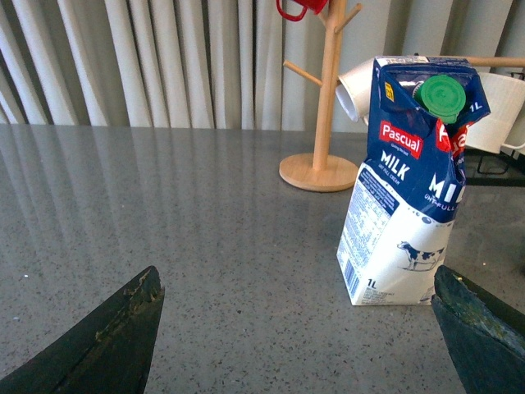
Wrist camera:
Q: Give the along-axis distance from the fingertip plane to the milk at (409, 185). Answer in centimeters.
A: 13.0cm
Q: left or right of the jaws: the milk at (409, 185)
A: Right
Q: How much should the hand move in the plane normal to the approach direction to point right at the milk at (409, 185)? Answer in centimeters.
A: Right 9.6cm / down 3.7cm
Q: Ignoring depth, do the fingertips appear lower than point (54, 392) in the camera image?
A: No
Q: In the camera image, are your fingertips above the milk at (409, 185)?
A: No
